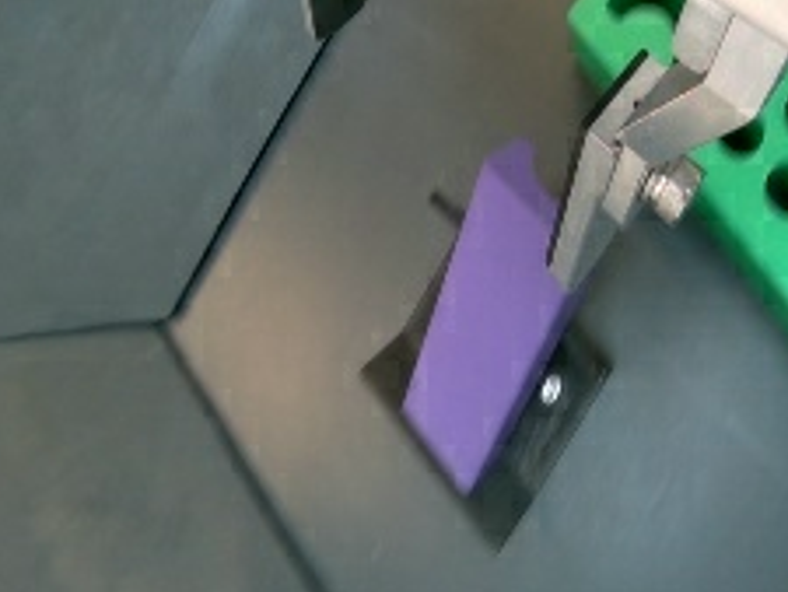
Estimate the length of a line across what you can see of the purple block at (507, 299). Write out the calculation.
Real span ≈ 15.3 cm
Edge pixels: (449, 476), (544, 190)
Apparent span = sqrt((544 - 449)^2 + (476 - 190)^2) = 301 px
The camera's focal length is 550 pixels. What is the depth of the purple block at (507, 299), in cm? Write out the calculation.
Depth = focal length * real span / apparent span = 550 * 15.3 / 301 = 28.0 cm
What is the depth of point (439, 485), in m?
0.37
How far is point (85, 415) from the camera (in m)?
0.42
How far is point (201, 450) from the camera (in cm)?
42.3
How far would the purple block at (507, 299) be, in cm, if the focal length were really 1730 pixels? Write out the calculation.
Depth = focal length * real span / apparent span = 1730 * 15.3 / 301 = 87.9 cm
